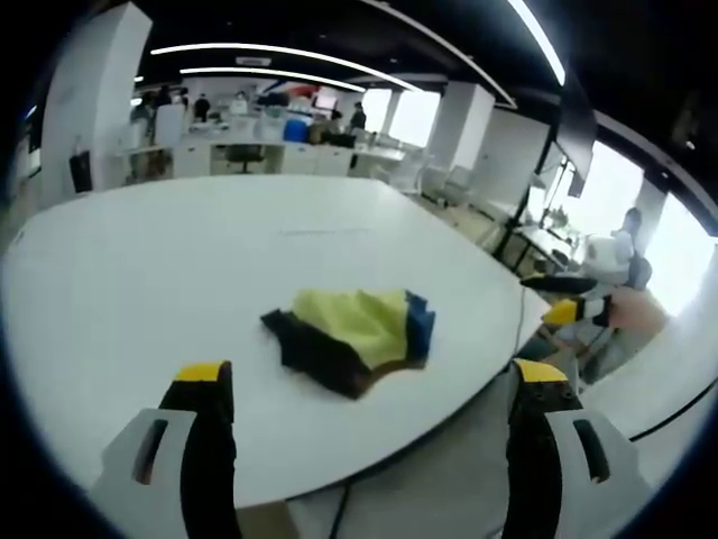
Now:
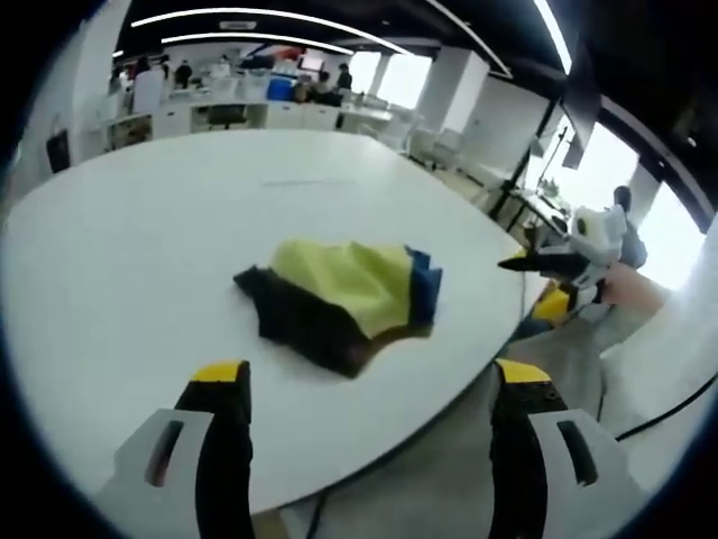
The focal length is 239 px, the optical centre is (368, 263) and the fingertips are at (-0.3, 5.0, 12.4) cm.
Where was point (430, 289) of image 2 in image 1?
[424, 329]
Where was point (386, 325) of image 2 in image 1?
[385, 358]
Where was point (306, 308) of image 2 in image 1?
[320, 344]
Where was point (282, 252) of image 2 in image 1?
[300, 300]
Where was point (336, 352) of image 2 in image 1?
[342, 379]
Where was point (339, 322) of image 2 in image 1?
[346, 356]
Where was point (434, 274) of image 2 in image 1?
[428, 317]
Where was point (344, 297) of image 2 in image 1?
[351, 335]
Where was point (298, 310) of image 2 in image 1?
[314, 345]
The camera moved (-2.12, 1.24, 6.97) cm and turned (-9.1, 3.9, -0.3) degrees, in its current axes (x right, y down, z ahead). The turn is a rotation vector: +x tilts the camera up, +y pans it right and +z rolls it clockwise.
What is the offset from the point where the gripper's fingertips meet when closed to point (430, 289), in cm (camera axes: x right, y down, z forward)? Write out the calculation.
Same point in image 1: (424, 329)
Lens distortion: too large to triangulate
Estimated depth ≈ 31.9 cm
Right of the camera ≈ 8.5 cm
Down from the camera ≈ 3.6 cm
From the fingertips = (right, down, depth) - fingertips = (8.5, 3.6, 31.9) - (-0.3, 5.0, 12.4) = (8.8, -1.4, 19.5) cm
If I closed now, would that point be between the fingertips? no
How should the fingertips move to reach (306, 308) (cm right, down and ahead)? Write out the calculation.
Same point in image 1: (320, 344)
Lens distortion: small
Corrected for the turn = (320, 344) rotated by (9.1, -3.9, 0.3) degrees = (305, 304)
Parallax in y = 304 - 308 = -4 px, too small to triangulate
Estimated depth ≈ 24.0 cm
Right of the camera ≈ -6.4 cm
Down from the camera ≈ 4.7 cm
From the fingertips = (right, down, depth) - fingertips = (-6.4, 4.7, 24.0) - (-0.3, 5.0, 12.4) = (-6.1, -0.3, 11.6) cm
If I closed now, would that point be between the fingertips? no
